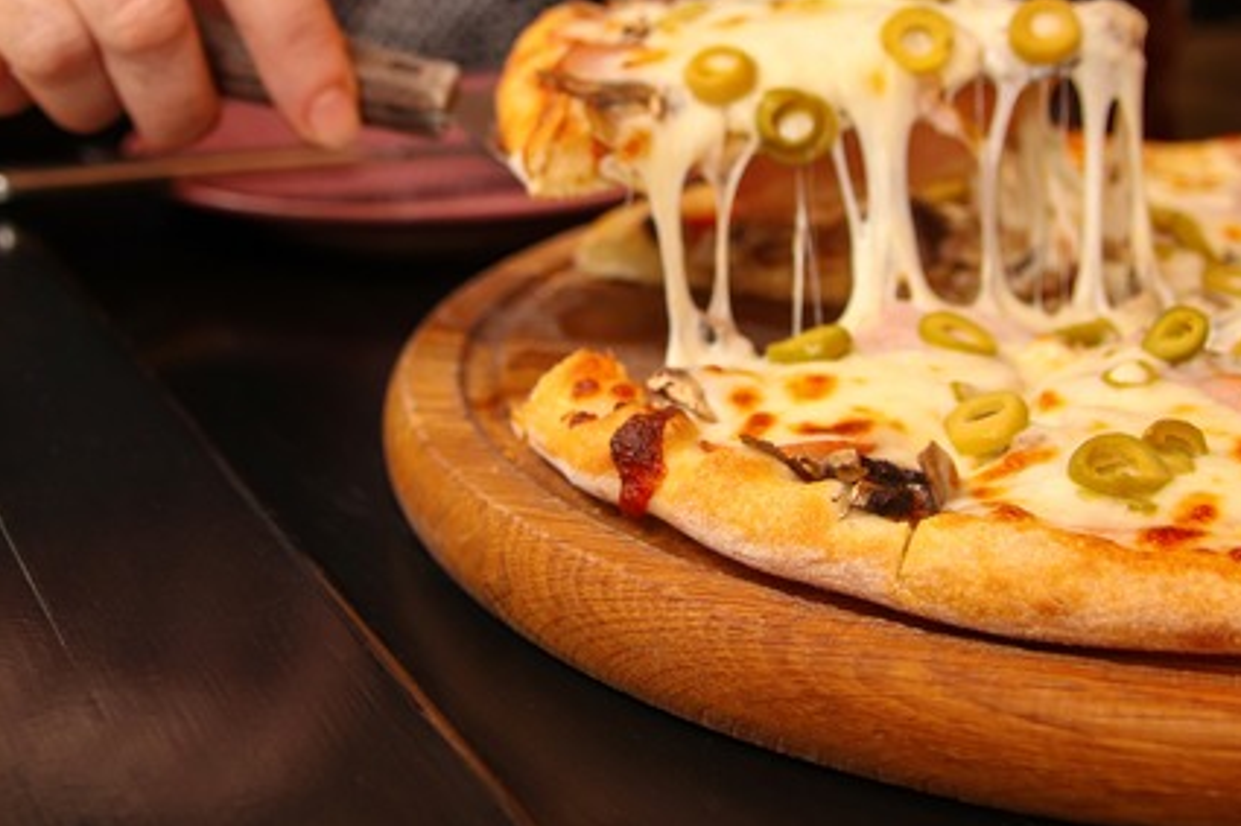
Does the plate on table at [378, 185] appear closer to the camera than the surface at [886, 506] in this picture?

No

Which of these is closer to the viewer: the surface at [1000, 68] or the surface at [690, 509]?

surface at [690, 509]

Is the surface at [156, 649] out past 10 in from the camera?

Yes

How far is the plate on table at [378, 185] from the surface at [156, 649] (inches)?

10.9

